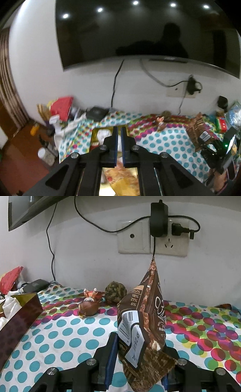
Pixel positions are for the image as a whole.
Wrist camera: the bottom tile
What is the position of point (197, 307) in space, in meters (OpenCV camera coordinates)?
(0.183, 0.031, 0.279)

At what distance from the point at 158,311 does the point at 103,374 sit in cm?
6.5

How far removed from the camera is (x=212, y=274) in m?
0.251

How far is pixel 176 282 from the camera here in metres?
0.300

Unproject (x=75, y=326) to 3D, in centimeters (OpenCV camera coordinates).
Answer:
(-9.8, 6.7, 26.7)

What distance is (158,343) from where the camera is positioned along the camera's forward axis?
0.231ft

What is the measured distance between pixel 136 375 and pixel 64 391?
2.18 inches

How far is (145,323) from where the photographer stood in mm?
84

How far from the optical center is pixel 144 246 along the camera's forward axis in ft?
0.960

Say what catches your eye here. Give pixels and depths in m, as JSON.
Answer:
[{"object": "dark round ball", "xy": [115, 289], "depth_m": 0.313}, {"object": "brown snack bag", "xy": [147, 311], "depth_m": 0.095}, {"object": "polka-dot cloth", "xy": [60, 335], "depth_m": 0.245}]

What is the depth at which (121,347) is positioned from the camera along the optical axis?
10.2 cm

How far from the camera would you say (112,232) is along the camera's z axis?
307 millimetres

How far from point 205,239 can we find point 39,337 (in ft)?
1.357

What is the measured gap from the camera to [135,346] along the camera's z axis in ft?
0.271

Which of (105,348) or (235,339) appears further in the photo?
(235,339)

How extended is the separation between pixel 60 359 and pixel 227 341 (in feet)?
0.968

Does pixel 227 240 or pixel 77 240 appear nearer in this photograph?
pixel 227 240

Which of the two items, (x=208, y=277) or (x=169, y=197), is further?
(x=208, y=277)
